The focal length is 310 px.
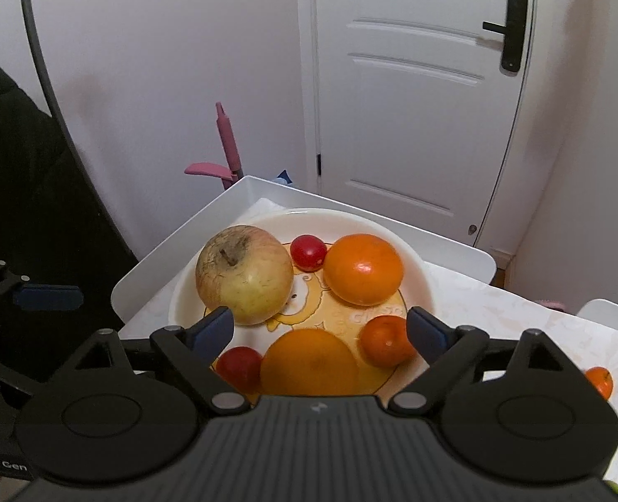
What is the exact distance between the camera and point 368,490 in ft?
0.117

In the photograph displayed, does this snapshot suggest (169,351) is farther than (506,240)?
No

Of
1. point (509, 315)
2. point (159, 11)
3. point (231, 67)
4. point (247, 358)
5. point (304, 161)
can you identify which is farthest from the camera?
point (304, 161)

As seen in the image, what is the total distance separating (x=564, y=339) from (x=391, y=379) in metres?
0.173

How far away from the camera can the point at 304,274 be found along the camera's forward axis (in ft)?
0.877

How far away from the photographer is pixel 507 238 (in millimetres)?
1090

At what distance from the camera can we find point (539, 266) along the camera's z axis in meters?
0.775

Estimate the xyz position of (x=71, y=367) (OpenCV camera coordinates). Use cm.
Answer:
(-6.4, 3.2, 6.0)

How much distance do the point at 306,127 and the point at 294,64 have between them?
0.977ft

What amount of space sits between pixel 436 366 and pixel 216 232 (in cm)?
26.9

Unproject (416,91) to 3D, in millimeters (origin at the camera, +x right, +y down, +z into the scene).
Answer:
(369, -548, 914)

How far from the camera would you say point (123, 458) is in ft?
0.121

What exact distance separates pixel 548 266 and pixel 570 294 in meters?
0.228

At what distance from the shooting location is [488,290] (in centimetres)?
24.3

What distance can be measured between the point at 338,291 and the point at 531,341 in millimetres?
159

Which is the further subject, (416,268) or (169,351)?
(416,268)

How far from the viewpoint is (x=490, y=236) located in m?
1.128

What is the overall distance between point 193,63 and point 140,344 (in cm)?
81.2

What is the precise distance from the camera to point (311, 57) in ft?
3.302

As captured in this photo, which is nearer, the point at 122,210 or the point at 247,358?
the point at 247,358

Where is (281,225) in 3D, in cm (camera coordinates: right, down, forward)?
(-2.5, -2.4, 28.5)

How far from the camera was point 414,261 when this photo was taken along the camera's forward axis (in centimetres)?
23.5

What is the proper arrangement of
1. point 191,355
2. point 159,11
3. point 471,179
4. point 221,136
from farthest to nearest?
point 471,179 → point 159,11 → point 221,136 → point 191,355
